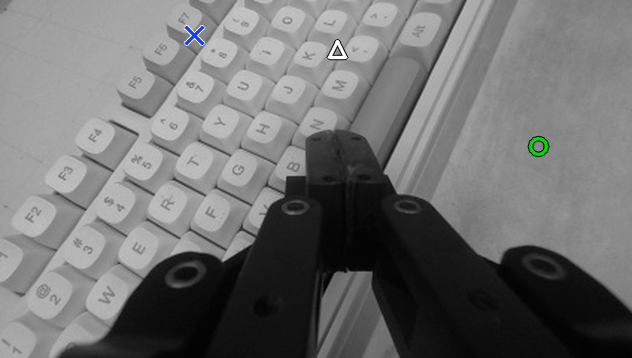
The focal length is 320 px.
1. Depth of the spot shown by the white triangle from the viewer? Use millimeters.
Depth: 140 mm.
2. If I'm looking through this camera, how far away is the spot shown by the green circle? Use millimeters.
Its depth is about 131 mm.
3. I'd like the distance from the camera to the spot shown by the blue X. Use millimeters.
Approximately 150 mm.
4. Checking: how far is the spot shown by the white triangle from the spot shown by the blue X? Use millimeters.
Straight line: 68 mm.
